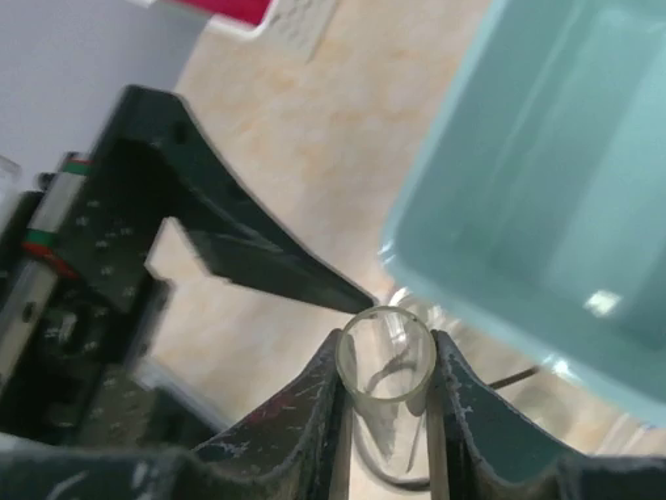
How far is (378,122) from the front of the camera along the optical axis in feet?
1.752

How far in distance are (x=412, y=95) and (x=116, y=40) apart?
1.126 feet

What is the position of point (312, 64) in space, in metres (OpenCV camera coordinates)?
(-0.018, -0.185, 0.579)

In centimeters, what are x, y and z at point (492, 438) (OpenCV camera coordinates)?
(2.3, 2.7, 7.7)

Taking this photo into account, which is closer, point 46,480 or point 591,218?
point 46,480

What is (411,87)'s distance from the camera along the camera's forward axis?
0.522m

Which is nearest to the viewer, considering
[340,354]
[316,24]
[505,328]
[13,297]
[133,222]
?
[340,354]

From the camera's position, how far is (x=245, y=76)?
61.9cm

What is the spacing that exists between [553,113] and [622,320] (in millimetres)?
176

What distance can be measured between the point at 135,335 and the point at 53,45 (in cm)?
49.0

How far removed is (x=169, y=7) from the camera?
1.894ft

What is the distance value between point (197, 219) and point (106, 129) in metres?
0.045

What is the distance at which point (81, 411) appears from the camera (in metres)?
0.191

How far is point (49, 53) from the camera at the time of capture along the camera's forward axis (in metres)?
0.610

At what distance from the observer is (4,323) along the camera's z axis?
0.160 metres

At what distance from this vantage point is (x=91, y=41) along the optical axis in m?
0.634

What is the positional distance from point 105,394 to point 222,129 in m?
0.464

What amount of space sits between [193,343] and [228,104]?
25.4 cm

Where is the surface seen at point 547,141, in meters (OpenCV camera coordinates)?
(0.176, -0.090, 0.449)

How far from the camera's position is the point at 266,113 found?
600 mm

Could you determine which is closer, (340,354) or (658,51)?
(340,354)

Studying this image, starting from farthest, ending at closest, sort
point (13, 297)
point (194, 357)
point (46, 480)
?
point (194, 357)
point (13, 297)
point (46, 480)
